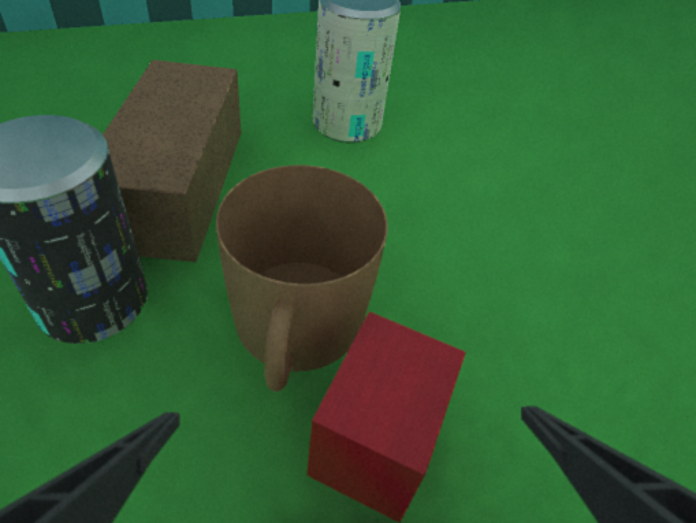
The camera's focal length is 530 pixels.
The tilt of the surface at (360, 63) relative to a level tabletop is 90°.
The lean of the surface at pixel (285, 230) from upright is 4°.
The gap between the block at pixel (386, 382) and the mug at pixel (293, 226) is 10 mm.
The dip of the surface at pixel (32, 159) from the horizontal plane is 0°.
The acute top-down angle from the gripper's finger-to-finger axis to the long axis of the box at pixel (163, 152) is 86°.
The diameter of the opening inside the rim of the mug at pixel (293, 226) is 90 mm.
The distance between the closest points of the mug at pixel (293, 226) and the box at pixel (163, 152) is 38 mm.
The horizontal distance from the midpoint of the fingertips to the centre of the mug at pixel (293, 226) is 132 mm.
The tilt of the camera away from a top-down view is 42°.
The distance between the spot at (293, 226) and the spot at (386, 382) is 136 mm.
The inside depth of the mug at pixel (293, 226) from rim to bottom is 83 mm.
